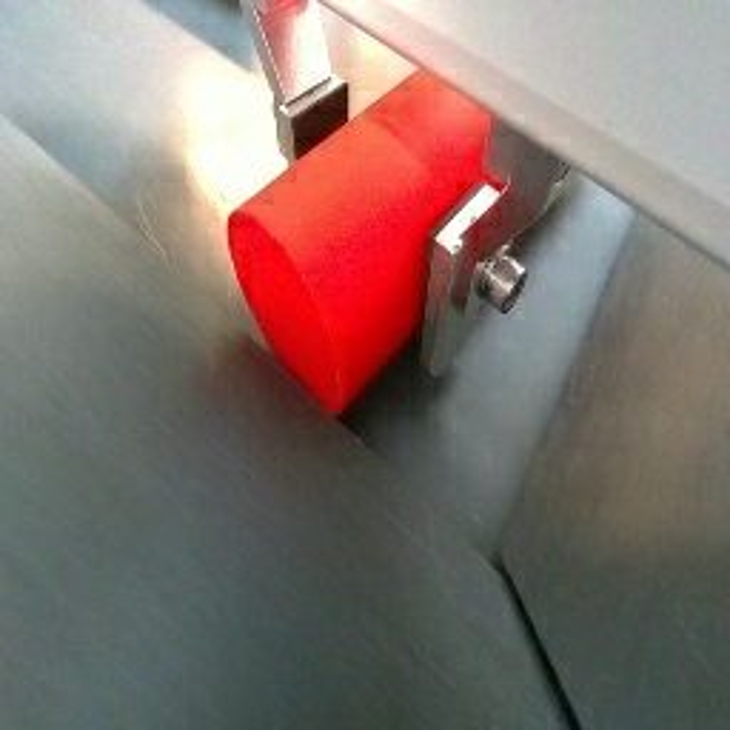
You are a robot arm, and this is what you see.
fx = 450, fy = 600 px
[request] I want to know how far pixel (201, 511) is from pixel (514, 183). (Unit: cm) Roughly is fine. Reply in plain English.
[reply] That's roughly 9 centimeters.
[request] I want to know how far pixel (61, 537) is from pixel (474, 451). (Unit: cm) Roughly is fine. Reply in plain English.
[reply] That's roughly 11 centimeters.
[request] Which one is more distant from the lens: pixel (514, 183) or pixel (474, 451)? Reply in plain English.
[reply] I'd go with pixel (474, 451).
